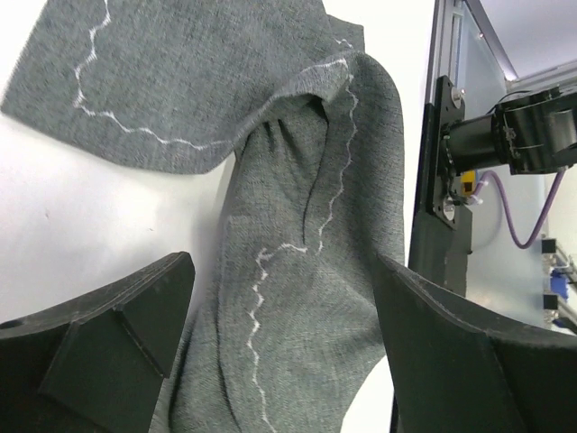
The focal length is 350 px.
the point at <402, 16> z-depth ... 0.41 m
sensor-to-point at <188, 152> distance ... 0.19 m
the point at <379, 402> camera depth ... 0.31 m
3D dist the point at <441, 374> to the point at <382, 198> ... 0.16 m
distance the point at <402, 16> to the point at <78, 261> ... 0.42 m
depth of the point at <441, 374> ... 0.08 m
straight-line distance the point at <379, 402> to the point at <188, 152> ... 0.26 m
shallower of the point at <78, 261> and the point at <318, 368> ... the point at <78, 261>
